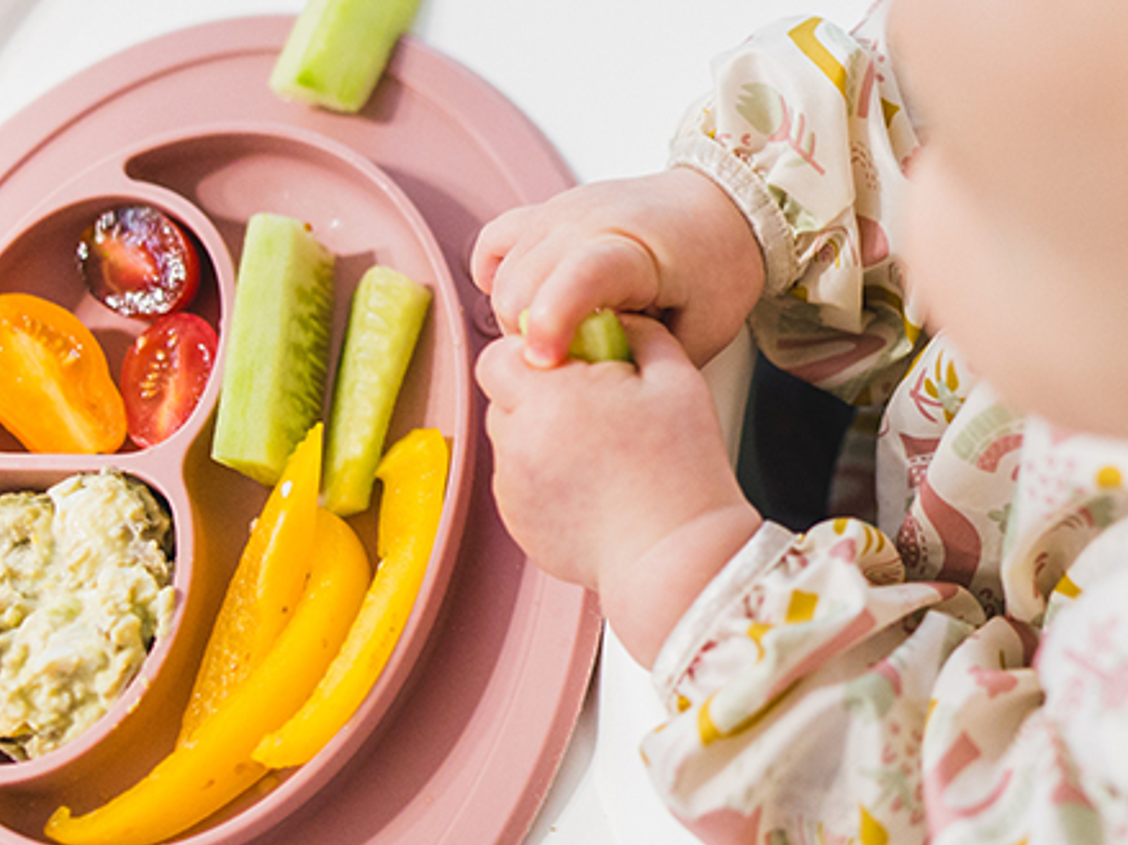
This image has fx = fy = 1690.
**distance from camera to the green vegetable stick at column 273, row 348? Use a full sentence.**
The green vegetable stick at column 273, row 348 is at a depth of 39 centimetres.

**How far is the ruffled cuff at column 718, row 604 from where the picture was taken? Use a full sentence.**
The ruffled cuff at column 718, row 604 lies at roughly 33 centimetres from the camera.

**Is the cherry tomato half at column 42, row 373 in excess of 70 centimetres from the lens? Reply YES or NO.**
NO

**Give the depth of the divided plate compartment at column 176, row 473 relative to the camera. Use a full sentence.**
Judging by eye, the divided plate compartment at column 176, row 473 is 39 centimetres from the camera.

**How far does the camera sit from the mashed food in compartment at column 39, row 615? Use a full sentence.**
Looking through the camera, the mashed food in compartment at column 39, row 615 is about 38 centimetres away.

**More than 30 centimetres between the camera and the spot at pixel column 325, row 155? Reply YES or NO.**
YES

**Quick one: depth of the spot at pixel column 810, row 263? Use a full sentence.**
Along the camera's viewing axis, the spot at pixel column 810, row 263 is 41 centimetres out.

